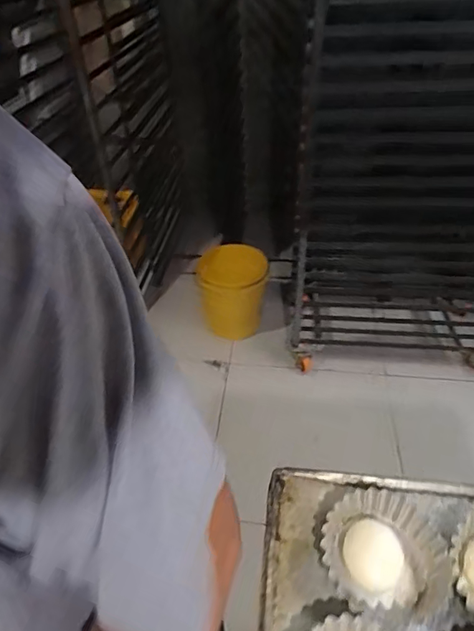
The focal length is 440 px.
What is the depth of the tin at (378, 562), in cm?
38.0
